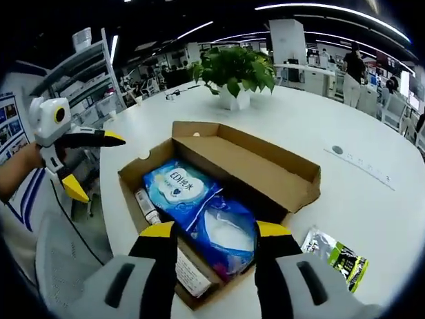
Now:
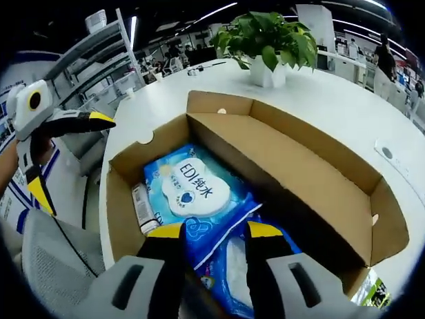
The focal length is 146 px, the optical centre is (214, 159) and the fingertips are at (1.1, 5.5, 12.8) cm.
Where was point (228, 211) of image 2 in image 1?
[203, 196]
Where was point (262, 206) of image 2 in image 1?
[223, 189]
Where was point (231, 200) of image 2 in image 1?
[205, 190]
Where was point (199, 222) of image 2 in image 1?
[186, 205]
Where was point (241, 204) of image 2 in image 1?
[210, 190]
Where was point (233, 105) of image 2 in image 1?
[205, 130]
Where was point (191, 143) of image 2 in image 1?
[175, 158]
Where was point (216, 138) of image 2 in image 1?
[193, 153]
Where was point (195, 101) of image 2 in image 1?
[178, 129]
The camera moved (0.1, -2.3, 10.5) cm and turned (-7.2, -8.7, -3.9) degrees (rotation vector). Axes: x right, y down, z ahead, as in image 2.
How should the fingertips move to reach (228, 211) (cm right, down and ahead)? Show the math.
Match in image 1: (203, 196)
Lens distortion: small
Corrected for the turn = (203, 196) rotated by (7.2, 8.7, 3.9) degrees = (223, 177)
Parallax in y = 177 - 211 = -34 px
Pixels from centre = 177 - 159 = 18 px
Depth = (focal length * move down - pixels from centre * move ahead) / parallax = (146 * (-2.3) - 18 * 10.5) / (-34) = (-335.8 - 189) / (-34) = -524.8 / (-34) = 15.4 cm
Right of the camera ≈ 1.6 cm
Down from the camera ≈ 5.7 cm
From the fingertips = (right, down, depth) - fingertips = (1.6, 5.7, 15.4) - (1.1, 5.5, 12.8) = (0.5, 0.2, 2.6) cm
Between the fingers? no
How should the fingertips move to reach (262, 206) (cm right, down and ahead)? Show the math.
Match in image 1: (223, 189)
Lens distortion: too large to triangulate
Depth ≈ 13.3 cm
Right of the camera ≈ 4.7 cm
Down from the camera ≈ 4.6 cm
From the fingertips = (right, down, depth) - fingertips = (4.7, 4.6, 13.3) - (1.1, 5.5, 12.8) = (3.6, -0.9, 0.5) cm
Between the fingers? maybe
